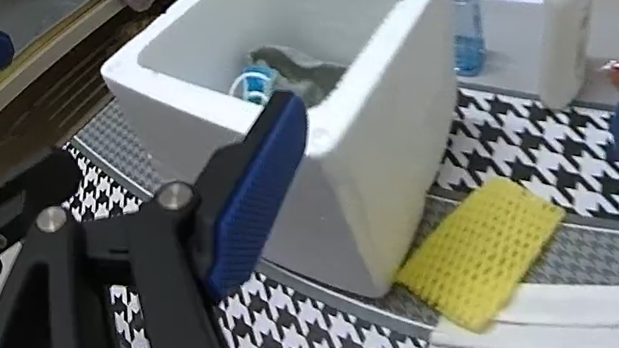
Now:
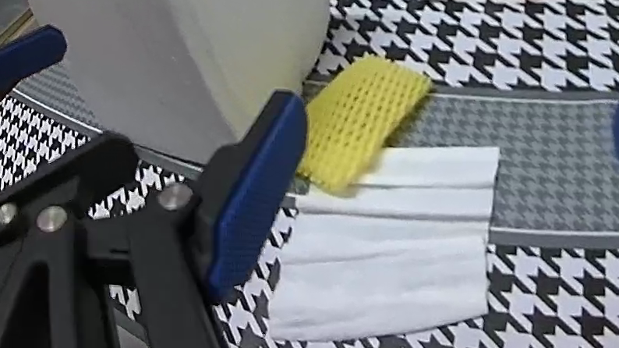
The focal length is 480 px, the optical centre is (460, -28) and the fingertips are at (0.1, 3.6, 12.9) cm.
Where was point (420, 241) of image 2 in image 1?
out of view
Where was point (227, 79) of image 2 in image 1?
[371, 232]
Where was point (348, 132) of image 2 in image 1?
[486, 267]
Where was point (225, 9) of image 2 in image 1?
[377, 158]
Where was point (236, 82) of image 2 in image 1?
[378, 226]
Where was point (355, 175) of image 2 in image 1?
[493, 313]
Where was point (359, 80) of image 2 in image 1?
[494, 207]
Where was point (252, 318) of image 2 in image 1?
out of view
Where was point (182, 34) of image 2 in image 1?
[342, 205]
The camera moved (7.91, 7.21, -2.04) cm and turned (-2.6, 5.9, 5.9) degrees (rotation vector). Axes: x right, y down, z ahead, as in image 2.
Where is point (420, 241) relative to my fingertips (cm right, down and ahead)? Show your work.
Match in image 1: out of view, so can't triangulate
Estimated depth ~ 23.7 cm
Right of the camera ~ -2.2 cm
Down from the camera ~ 15.0 cm
Offset = (right, down, depth) - fingertips = (-2.2, 15.0, 23.7) - (0.1, 3.6, 12.9) = (-2.3, 11.4, 10.8) cm
Would the fingertips close on that exact spot? no
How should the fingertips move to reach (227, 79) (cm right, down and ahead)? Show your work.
Match in image 1: (371, 232)
Lens distortion: too large to triangulate
Estimated depth ~ 25.2 cm
Right of the camera ~ -13.6 cm
Down from the camera ~ 6.3 cm
Offset = (right, down, depth) - fingertips = (-13.6, 6.3, 25.2) - (0.1, 3.6, 12.9) = (-13.7, 2.7, 12.3) cm
Would the fingertips close on that exact spot? no
